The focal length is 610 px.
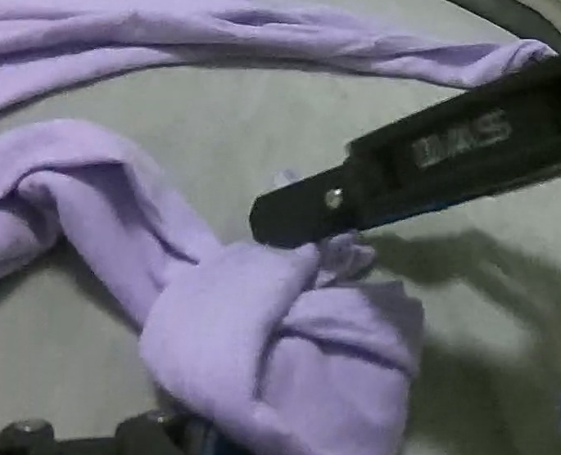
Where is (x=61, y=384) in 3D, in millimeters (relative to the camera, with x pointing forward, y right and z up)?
(145, -57, -38)

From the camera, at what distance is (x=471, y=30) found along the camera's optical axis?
0.42m

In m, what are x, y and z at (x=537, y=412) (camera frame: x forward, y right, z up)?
(0.177, 0.080, -0.060)

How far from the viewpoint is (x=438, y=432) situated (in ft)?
0.53

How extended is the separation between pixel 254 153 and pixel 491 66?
0.19 metres

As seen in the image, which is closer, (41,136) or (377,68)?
(41,136)

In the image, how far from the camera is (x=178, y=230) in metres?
0.17

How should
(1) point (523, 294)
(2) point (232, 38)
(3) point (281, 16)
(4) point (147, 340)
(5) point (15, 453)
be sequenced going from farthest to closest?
1. (3) point (281, 16)
2. (2) point (232, 38)
3. (1) point (523, 294)
4. (4) point (147, 340)
5. (5) point (15, 453)

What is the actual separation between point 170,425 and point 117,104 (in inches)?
5.91

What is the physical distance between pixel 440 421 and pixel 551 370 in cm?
5.5

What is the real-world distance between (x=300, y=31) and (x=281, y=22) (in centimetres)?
2.2

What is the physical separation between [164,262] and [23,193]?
46 millimetres

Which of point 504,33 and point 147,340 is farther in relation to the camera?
point 504,33

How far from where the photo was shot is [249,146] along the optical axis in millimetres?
235

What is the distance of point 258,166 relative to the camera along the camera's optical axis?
22.7 cm

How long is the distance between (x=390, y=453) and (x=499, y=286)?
101 millimetres

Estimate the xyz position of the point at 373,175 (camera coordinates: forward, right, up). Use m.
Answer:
(0.144, 0.022, 0.012)

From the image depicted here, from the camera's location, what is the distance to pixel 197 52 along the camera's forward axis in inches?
10.47

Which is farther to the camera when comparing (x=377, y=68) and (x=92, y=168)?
(x=377, y=68)

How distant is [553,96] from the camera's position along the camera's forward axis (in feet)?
0.34

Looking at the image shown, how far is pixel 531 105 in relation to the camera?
10.7 centimetres

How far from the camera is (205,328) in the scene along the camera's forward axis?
138 millimetres

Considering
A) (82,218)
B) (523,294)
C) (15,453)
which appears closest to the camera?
(15,453)
